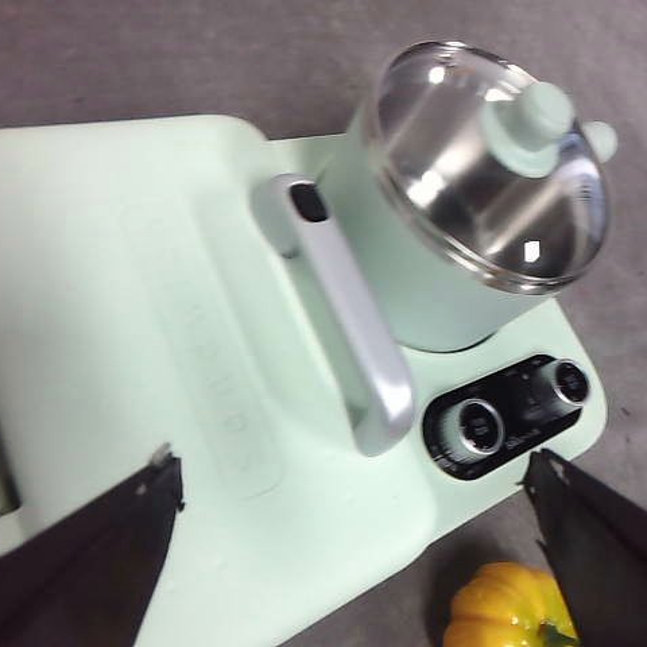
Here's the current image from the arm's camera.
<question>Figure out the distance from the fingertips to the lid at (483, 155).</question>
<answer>23.1 centimeters</answer>
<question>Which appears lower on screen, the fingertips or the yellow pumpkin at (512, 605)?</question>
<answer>the yellow pumpkin at (512, 605)</answer>
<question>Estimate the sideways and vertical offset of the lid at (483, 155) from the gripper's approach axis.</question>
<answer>6.3 centimeters to the right; 4.2 centimeters up</answer>
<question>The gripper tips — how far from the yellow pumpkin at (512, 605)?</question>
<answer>26.8 centimeters</answer>
